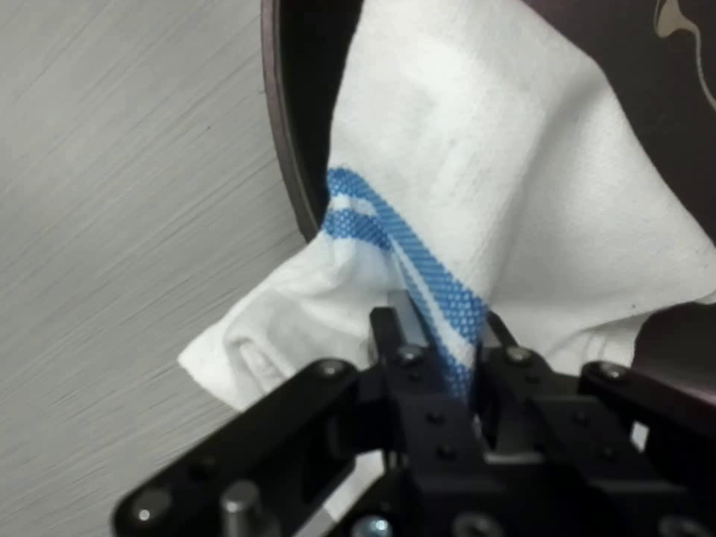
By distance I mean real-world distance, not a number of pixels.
The distance separating point (468, 76) and point (304, 146) is roughly two inches.
Of point (201, 411) and point (591, 240), the one nearer the lens is point (591, 240).
The camera is separated from point (220, 230) by ten inches.
Seen from the camera, point (304, 146) lies at a depth of seven inches.
Measured in 3D, the distance from point (397, 66) to point (591, 240) is three inches.
The depth of point (468, 76) is six inches.
Between point (397, 66) and point (133, 311), the one that lies farther from the camera is point (133, 311).
The distance of point (220, 230) from point (133, 311) is about three inches.
